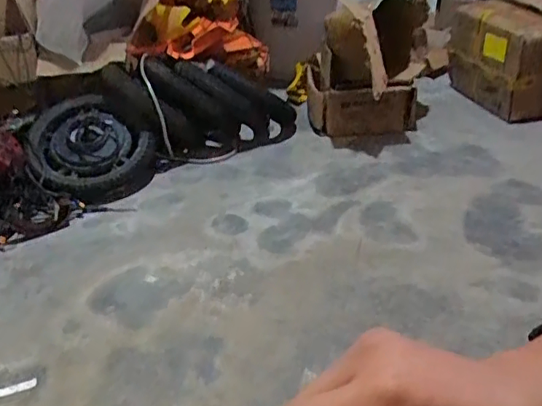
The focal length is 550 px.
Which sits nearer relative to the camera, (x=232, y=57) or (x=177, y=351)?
(x=177, y=351)

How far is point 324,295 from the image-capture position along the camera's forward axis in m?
1.179

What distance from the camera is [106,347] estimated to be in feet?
3.488

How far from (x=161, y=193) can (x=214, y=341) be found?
0.593m

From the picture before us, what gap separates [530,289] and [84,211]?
1.163 meters

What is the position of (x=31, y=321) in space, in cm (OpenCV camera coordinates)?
(-52.1, 25.8, 121.2)

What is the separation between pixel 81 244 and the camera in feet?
4.670

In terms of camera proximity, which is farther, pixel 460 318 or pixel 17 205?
pixel 17 205

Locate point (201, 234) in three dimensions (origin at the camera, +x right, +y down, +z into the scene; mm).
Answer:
(-179, 82, 1424)

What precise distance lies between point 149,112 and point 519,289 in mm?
1137

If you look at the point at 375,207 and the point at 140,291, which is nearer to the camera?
the point at 140,291

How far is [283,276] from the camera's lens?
125.3 cm

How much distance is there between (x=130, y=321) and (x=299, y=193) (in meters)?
0.631

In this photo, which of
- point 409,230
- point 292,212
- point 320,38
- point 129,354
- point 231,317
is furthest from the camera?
point 320,38

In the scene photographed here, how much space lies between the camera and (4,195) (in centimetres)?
153.2

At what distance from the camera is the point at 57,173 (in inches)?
63.39

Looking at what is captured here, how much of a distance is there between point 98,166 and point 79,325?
22.66 inches

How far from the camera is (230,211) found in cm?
155.4

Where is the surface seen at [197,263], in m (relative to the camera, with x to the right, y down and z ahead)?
(-0.177, 0.144, 1.323)

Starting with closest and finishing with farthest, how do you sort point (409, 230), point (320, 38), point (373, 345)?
1. point (373, 345)
2. point (409, 230)
3. point (320, 38)

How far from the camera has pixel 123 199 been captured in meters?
1.596

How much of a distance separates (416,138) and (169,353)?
1.093 m

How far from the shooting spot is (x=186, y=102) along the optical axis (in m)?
1.842
